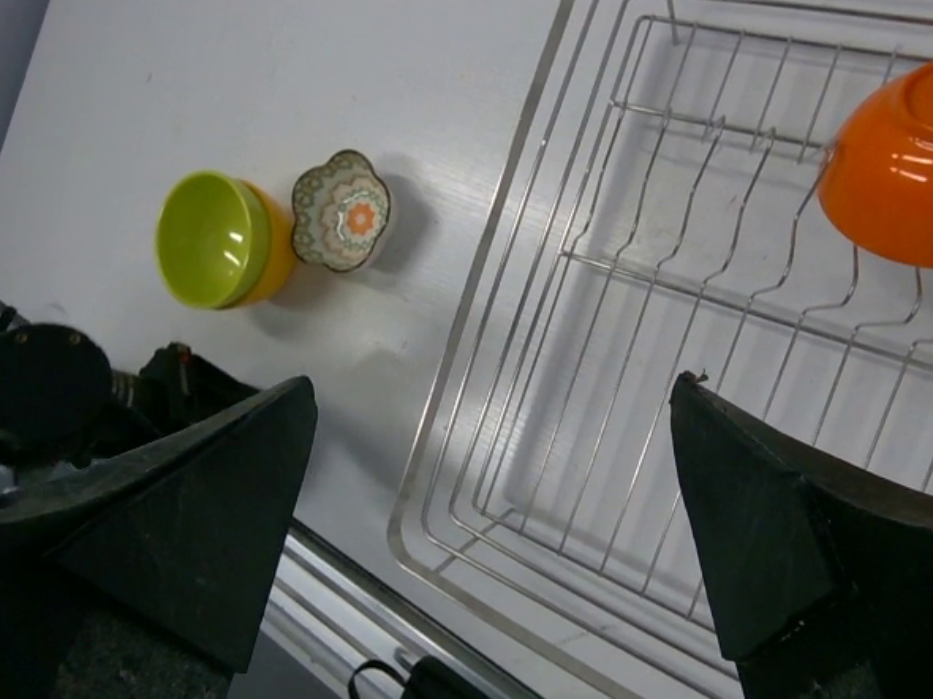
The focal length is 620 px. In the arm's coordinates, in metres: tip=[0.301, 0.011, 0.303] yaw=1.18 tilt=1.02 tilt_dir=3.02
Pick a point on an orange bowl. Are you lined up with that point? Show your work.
Orange bowl: pixel (913, 184)
Going straight down, the gripper lands at: (680, 381)
Offset right in the picture ≈ 0.123 m
Offset up in the picture ≈ 0.094 m
Picture right, in the arm's axes = (cos(yaw), sin(yaw)) = (cos(1.18), sin(1.18)) = (0.381, 0.925)
Picture up, in the arm's axes = (-sin(yaw), cos(yaw)) = (-0.925, 0.381)
Move = offset right × picture right + offset up × picture up = 0.123 × (0.381, 0.925) + 0.094 × (-0.925, 0.381) = (-0.040, 0.150) m
Goal = tip + move = (0.301, 0.011) + (-0.040, 0.150) = (0.261, 0.161) m
Length of the move = √((-0.040)² + 0.150²) = 0.155 m
Lined up (within 0.02 m)? 0.155 ≥ 0.02, so no
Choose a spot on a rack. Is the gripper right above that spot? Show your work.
Rack: pixel (666, 244)
Going straight down, the gripper lands at: (680, 381)
Offset right in the picture ≈ -0.007 m
Offset up in the picture ≈ 0.093 m
Picture right, in the arm's axes = (cos(yaw), sin(yaw)) = (cos(1.18), sin(1.18)) = (0.381, 0.925)
Picture up, in the arm's axes = (-sin(yaw), cos(yaw)) = (-0.925, 0.381)
Move = offset right × picture right + offset up × picture up = -0.007 × (0.381, 0.925) + 0.093 × (-0.925, 0.381) = (-0.089, 0.029) m
Goal = tip + move = (0.301, 0.011) + (-0.089, 0.029) = (0.212, 0.040) m
Length of the move = √((-0.089)² + 0.029²) = 0.094 m
Lined up (within 0.02 m)? 0.094 ≥ 0.02, so no
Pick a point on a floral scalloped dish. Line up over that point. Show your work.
Floral scalloped dish: pixel (343, 207)
Going straight down, the gripper lands at: (680, 381)
Offset right in the picture ≈ -0.275 m
Offset up in the picture ≈ 0.146 m
Picture right, in the arm's axes = (cos(yaw), sin(yaw)) = (cos(1.18), sin(1.18)) = (0.381, 0.925)
Picture up, in the arm's axes = (-sin(yaw), cos(yaw)) = (-0.925, 0.381)
Move = offset right × picture right + offset up × picture up = -0.275 × (0.381, 0.925) + 0.146 × (-0.925, 0.381) = (-0.240, -0.199) m
Goal = tip + move = (0.301, 0.011) + (-0.240, -0.199) = (0.061, -0.188) m
Length of the move = √((-0.240)² + (-0.199)²) = 0.312 m
Lined up already (within 0.02 m)? 0.312 ≥ 0.02, so no
